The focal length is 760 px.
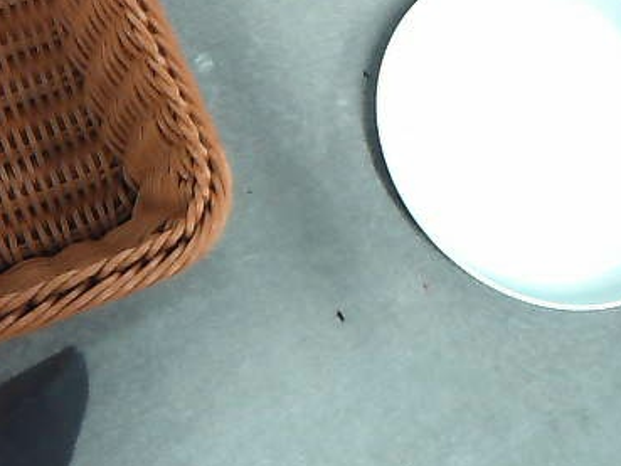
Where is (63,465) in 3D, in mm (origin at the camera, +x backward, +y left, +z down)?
(-120, 36, 34)

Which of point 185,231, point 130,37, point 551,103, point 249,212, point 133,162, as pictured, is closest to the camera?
point 185,231

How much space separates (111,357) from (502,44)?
24.5 cm

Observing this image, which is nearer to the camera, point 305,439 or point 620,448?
point 305,439

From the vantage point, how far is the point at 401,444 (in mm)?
338

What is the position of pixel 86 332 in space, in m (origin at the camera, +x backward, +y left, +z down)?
(-0.328, 0.092, 0.040)

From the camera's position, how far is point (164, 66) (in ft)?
0.965

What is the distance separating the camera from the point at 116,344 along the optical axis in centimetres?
32.9

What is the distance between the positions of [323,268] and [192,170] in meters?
0.091

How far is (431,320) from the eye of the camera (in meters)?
0.354

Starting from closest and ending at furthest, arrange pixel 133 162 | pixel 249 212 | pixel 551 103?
pixel 133 162
pixel 249 212
pixel 551 103

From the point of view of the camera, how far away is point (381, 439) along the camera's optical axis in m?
0.337

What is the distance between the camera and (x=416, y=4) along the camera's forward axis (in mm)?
377

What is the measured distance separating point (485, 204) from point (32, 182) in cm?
20.5

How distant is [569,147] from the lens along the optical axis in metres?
0.384

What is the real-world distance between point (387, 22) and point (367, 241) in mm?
119

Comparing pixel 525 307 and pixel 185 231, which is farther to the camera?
pixel 525 307

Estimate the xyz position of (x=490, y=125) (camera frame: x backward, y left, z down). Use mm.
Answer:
(-379, -91, -55)

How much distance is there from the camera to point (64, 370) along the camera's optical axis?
120mm

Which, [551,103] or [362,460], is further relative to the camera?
[551,103]

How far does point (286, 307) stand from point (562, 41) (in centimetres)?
20.8

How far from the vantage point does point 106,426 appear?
0.321 m

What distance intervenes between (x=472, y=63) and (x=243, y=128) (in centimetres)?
12.4
